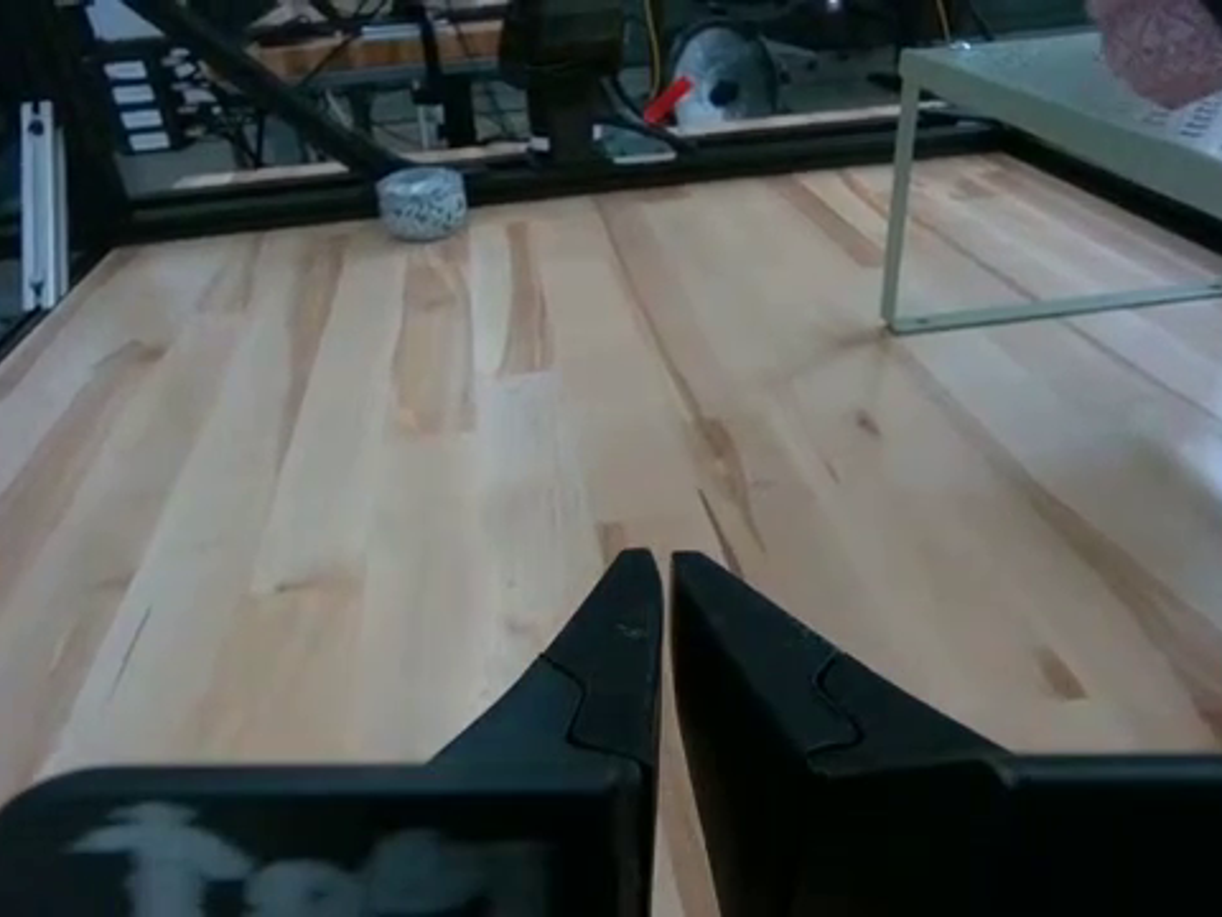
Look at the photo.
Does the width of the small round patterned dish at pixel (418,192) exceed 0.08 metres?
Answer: No
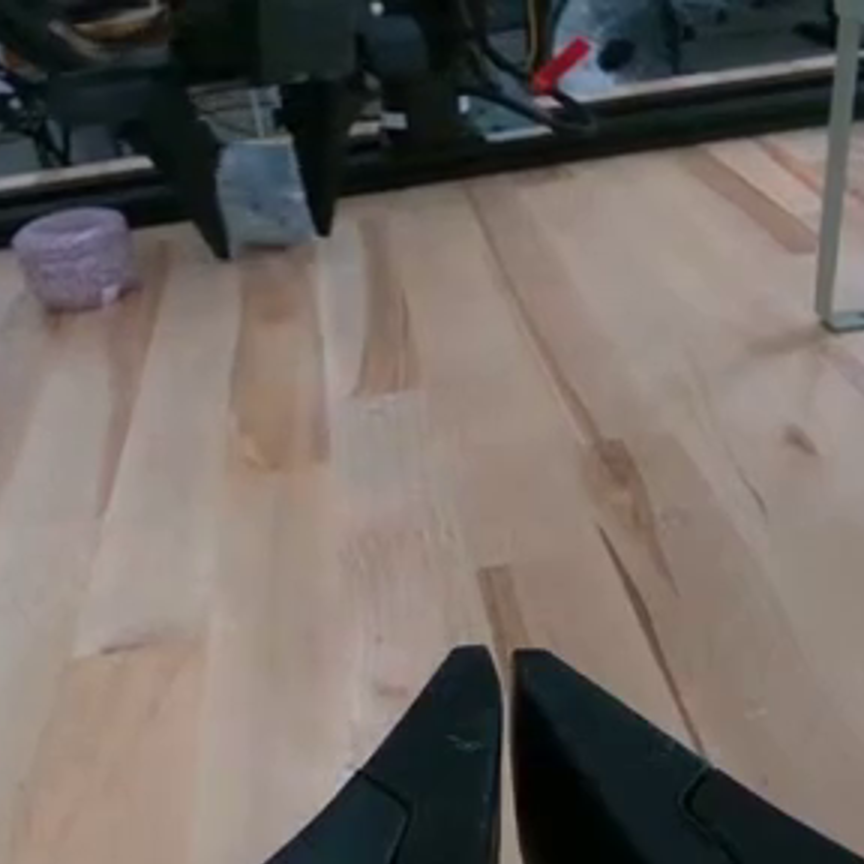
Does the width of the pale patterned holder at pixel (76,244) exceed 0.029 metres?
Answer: Yes
